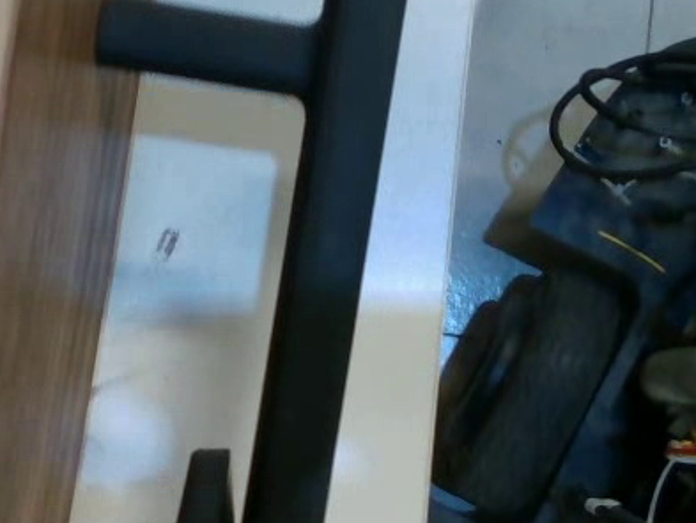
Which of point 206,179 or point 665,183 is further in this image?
point 665,183

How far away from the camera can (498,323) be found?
73.5 cm

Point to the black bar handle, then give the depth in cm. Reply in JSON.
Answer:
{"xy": [316, 273], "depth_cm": 17.4}

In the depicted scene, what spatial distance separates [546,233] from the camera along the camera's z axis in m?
0.716

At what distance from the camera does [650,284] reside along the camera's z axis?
708mm

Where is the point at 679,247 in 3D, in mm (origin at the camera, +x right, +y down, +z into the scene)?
(212, -9, 711)

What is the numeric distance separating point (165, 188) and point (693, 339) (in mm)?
492

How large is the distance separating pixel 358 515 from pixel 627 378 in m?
0.478

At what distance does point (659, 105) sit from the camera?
72.4 cm

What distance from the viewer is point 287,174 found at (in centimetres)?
26.9

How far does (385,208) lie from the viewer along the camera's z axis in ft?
0.880

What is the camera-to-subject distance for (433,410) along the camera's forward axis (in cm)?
26.7

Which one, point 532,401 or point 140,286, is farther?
point 532,401

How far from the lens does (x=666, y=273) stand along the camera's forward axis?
70.8 cm

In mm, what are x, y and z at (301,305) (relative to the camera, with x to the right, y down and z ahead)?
(-7, 7, 174)

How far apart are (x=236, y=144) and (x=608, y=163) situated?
0.490m

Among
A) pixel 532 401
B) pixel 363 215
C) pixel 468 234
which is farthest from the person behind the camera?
pixel 468 234
